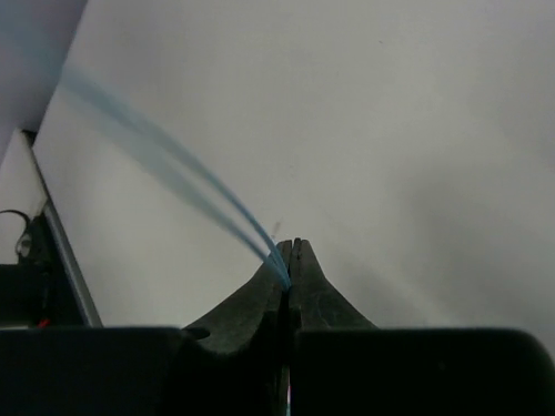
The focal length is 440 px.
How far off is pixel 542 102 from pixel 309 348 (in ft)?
0.542

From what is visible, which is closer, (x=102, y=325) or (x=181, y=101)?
(x=181, y=101)

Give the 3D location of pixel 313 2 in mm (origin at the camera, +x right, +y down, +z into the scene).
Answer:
(21, -120, 251)

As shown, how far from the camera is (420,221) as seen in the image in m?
0.187

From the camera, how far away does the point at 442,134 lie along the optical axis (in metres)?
0.184

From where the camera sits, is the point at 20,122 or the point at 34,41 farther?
the point at 20,122

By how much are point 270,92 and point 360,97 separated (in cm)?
7.0

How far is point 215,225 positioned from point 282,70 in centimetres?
10.7

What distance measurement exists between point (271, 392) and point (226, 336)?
25 mm

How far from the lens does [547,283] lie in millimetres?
148

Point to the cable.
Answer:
(183, 154)

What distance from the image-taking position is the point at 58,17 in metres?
0.578

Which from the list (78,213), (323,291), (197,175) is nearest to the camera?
(323,291)

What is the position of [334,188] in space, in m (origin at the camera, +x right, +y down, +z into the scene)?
(0.029, -0.010, 0.223)

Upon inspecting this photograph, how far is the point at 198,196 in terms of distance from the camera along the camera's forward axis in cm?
30.8

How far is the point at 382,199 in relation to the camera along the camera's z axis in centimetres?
20.2

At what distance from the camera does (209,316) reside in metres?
0.087

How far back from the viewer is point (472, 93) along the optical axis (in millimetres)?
177
